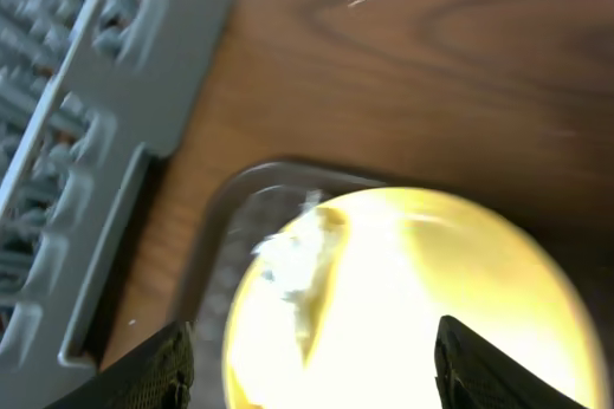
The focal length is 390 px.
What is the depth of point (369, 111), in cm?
26.3
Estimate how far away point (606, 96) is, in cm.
22.9
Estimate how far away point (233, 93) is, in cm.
29.6
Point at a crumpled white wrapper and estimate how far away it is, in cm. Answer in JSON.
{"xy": [292, 248], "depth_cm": 21.7}
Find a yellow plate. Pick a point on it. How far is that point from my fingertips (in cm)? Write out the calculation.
Where the fingertips would meet: pixel (305, 352), depth ≈ 9.5 cm
Yellow plate: pixel (428, 294), depth ≈ 21.7 cm
Forward = object depth - fingertip depth = 21.7 - 9.5 = 12.2 cm
Right of the fingertips ≈ 7.0 cm
Down from the fingertips ≈ 1.3 cm
Total distance = √(forward² + right² + down²) = √(12.2² + 7.0² + 1.3²) = 14.1 cm
